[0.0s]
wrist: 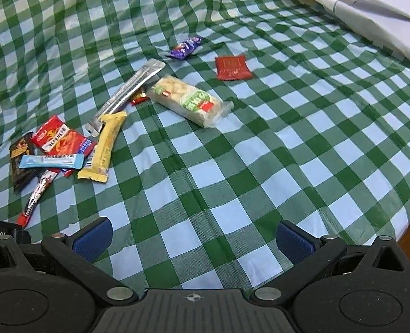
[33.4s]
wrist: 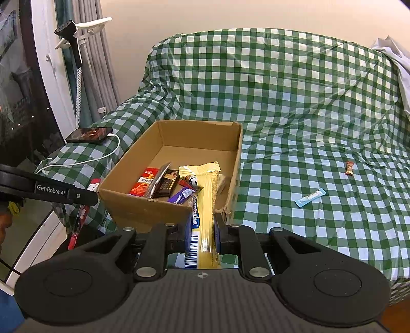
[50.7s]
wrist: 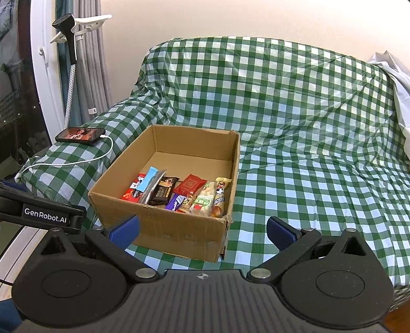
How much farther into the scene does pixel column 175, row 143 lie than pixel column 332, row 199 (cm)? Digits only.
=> 13.2
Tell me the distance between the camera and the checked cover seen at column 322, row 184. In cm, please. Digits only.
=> 54.9
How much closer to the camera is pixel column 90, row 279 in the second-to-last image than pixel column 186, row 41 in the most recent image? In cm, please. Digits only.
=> 67.7
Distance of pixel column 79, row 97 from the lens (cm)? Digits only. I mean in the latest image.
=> 80.9
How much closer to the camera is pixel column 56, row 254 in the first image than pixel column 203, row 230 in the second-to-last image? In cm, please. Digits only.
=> 4.8
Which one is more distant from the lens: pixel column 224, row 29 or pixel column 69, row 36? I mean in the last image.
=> pixel column 224, row 29
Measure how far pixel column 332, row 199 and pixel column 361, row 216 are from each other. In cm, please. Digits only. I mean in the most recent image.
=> 11.3
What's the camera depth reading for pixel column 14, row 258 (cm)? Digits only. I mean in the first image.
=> 6.1
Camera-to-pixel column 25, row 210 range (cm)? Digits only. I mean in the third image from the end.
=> 26.9
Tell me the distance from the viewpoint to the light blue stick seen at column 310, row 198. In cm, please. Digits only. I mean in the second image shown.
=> 45.3
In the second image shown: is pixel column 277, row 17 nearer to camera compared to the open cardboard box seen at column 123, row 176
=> no
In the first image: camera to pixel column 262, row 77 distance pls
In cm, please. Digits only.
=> 38.1
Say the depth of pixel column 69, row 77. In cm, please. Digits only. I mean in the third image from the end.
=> 44.4
